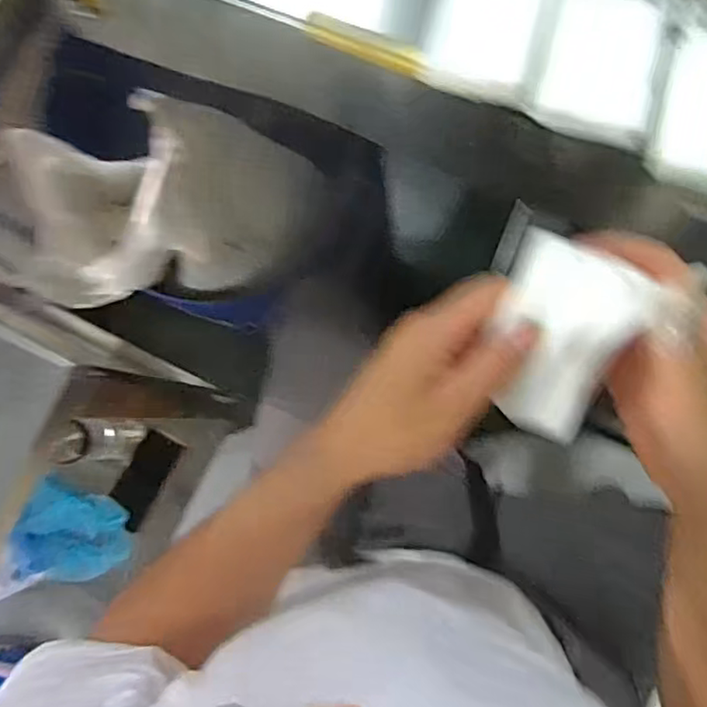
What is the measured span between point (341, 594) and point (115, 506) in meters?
0.688

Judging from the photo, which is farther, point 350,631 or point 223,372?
point 223,372

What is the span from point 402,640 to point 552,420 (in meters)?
0.148

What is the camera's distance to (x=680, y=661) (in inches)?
15.29

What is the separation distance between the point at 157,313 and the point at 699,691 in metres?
1.095

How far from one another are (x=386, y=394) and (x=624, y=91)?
27.2cm

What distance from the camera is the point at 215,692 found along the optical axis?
10.83 inches

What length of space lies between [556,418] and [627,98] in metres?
0.234

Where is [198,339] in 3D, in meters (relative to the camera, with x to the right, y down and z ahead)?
(-0.320, -0.029, 1.263)

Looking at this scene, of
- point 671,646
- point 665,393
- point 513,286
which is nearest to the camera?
point 665,393

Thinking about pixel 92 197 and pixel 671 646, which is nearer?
pixel 671 646

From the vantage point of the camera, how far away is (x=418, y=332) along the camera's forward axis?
350mm

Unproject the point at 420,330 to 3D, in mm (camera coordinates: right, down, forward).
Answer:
(38, -13, 351)

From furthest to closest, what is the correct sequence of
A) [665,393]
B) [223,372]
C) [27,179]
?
[223,372]
[27,179]
[665,393]

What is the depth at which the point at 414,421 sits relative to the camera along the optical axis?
1.147 feet

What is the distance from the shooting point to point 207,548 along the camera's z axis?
0.385m

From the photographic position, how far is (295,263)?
960mm

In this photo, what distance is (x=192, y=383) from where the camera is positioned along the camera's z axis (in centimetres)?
108.5

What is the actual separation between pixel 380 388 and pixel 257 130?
2.104 ft

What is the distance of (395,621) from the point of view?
357mm

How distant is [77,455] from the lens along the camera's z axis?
90.0 centimetres

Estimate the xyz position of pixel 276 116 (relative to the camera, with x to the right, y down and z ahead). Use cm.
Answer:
(-11.1, -34.4, 88.6)

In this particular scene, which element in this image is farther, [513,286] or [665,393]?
[513,286]
